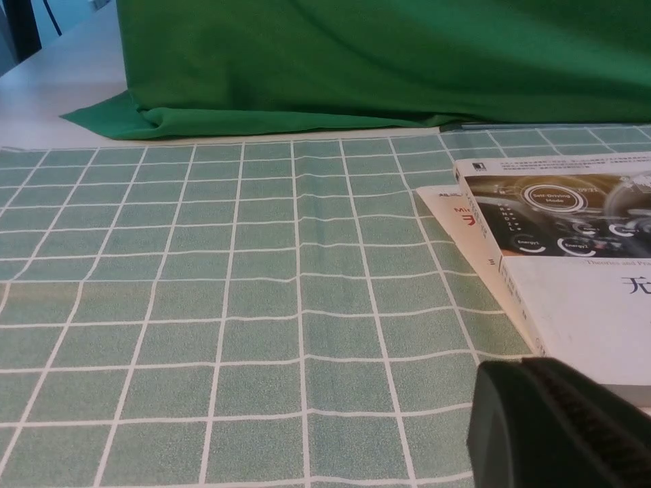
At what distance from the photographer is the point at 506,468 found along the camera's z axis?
9.7 centimetres

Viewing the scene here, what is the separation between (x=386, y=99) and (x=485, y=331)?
31.5 centimetres

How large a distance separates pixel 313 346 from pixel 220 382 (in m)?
0.056

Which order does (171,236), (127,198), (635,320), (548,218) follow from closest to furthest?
(635,320) < (548,218) < (171,236) < (127,198)

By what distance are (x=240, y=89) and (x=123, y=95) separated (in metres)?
0.155

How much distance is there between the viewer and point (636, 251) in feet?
1.164

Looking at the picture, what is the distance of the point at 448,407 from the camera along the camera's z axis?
300 mm

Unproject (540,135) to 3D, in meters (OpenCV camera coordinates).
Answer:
(0.197, -0.100, 0.581)

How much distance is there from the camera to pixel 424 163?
0.530 meters

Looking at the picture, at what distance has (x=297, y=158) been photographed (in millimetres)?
537

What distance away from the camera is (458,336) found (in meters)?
0.344

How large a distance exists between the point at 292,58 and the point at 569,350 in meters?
0.386

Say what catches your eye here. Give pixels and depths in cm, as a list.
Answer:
- books (598, 297): 31.9 cm

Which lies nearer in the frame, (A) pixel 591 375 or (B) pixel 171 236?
(A) pixel 591 375

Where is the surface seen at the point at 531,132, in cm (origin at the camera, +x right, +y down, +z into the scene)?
(19.1, -10.4, 58.7)

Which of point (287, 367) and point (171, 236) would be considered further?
point (171, 236)

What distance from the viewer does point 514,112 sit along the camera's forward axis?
0.603 m

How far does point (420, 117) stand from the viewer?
23.88 inches
